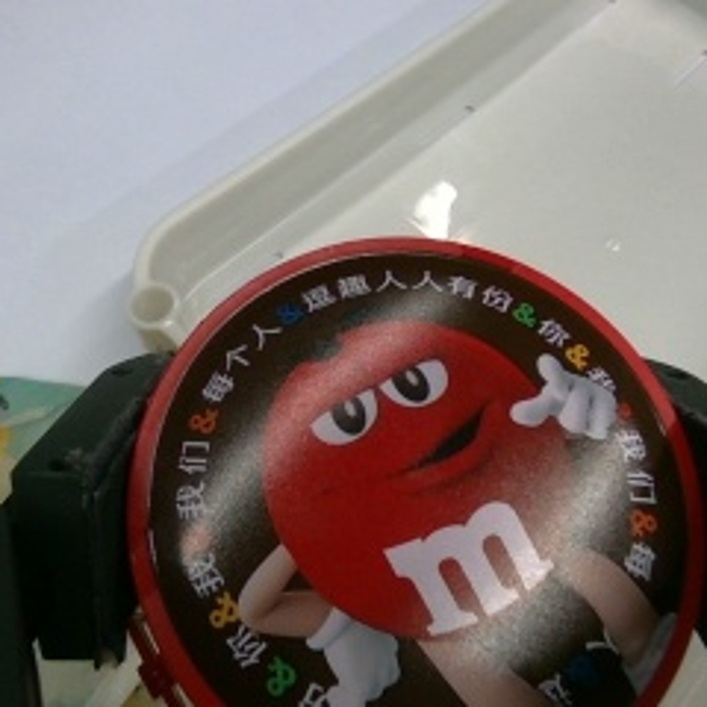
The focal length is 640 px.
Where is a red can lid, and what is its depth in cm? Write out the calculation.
Pixel: (416, 499)
Opposite edges: (134, 472), (693, 472)
Apparent size = 693 - 134 = 559 px
True size ~ 6.4 cm
Depth = focal length * true size / apparent size = 640 * 6.4 / 559 = 7.3 cm
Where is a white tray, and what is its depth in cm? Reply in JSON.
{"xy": [693, 151], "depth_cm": 27.9}
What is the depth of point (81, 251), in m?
0.246
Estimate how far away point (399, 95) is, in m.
0.252
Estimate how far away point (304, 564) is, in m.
0.068
